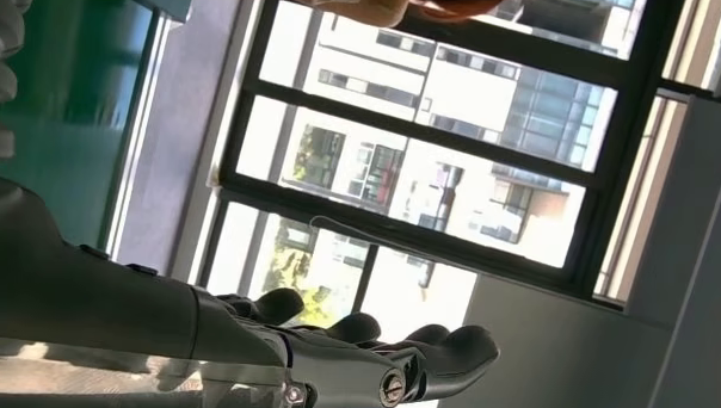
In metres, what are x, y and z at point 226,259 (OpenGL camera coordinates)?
(-0.816, -0.337, -3.132)

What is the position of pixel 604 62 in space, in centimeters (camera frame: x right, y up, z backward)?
(138.1, 80.1, -288.2)

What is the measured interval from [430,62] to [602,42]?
97.4 centimetres

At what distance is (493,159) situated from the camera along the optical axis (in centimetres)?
296.0

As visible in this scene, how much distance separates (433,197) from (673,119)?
4.582 ft

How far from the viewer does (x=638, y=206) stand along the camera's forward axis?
287.4cm

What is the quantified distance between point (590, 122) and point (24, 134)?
9.530 feet

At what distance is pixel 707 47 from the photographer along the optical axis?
2.834m

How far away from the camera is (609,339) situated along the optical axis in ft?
9.144

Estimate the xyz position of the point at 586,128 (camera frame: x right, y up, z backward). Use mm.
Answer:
(1285, 431, -2907)

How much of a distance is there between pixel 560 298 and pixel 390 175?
116.5 centimetres

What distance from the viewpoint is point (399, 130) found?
118.88 inches

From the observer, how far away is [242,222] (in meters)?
3.121

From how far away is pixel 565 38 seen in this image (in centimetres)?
291.6

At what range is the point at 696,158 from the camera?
109.28 inches

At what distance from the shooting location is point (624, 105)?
2.869 meters

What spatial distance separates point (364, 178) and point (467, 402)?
1391 millimetres

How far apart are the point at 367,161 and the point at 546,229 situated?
1.100 meters
